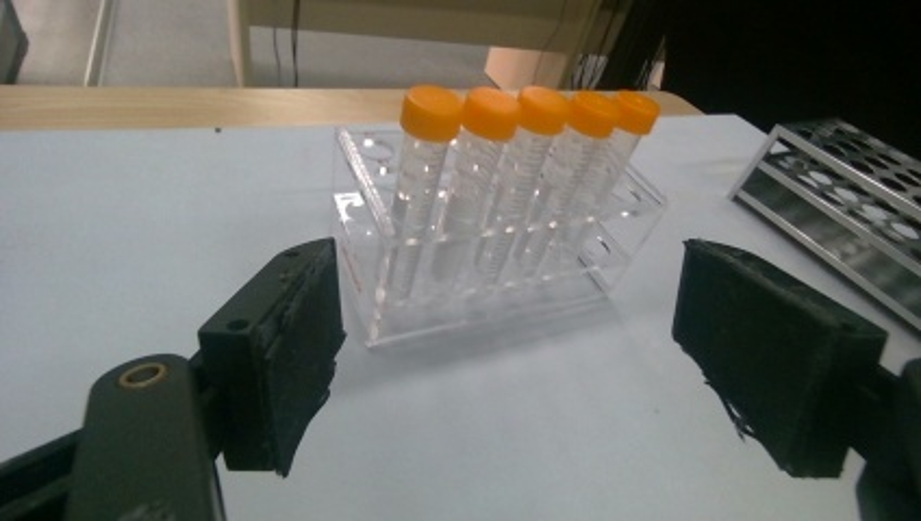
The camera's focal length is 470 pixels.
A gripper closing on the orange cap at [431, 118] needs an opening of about 2.0 cm.
